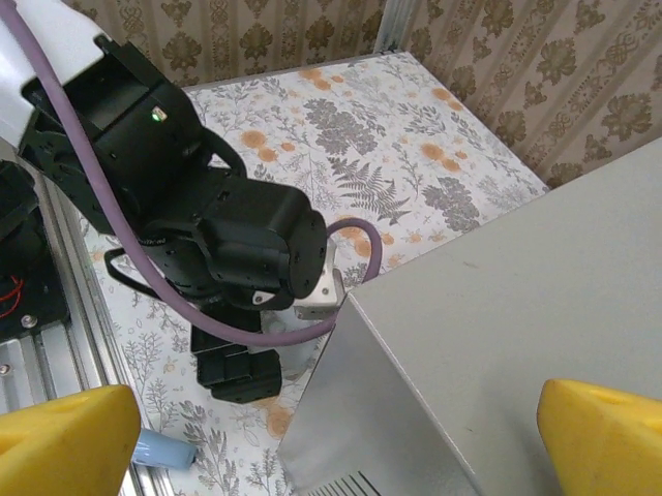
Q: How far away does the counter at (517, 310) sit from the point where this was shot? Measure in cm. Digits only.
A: 12.6
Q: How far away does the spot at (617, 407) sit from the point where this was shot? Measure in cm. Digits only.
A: 7.4
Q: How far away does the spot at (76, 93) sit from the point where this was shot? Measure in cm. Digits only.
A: 19.3
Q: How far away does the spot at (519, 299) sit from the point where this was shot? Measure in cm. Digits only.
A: 12.8
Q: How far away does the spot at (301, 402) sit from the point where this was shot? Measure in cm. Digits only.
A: 21.9
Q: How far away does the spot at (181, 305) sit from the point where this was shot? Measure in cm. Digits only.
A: 20.6
